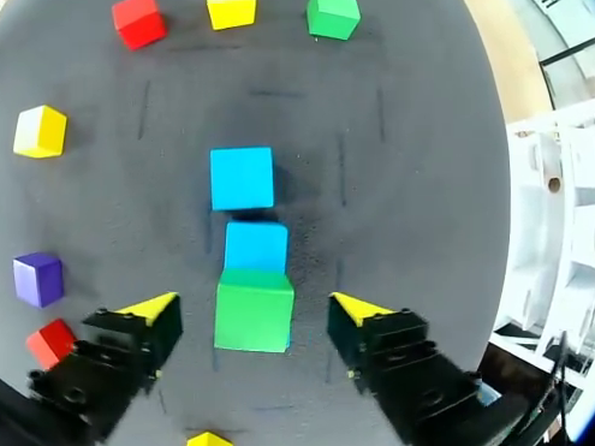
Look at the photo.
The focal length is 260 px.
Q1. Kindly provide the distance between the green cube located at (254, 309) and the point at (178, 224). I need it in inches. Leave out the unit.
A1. 3.1

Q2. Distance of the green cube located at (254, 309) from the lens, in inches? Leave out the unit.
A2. 3.7

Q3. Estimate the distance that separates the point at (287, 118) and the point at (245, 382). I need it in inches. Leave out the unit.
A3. 7.2

